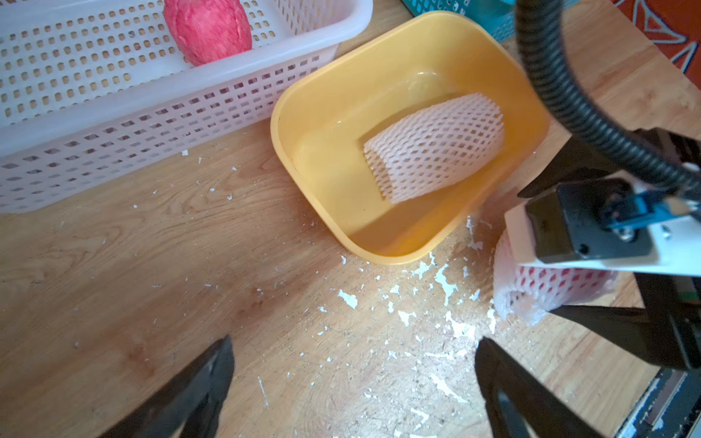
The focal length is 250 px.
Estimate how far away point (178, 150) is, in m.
0.227
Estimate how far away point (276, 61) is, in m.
0.157
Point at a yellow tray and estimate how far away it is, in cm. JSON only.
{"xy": [436, 60], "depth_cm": 28.7}
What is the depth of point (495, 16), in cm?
24.5
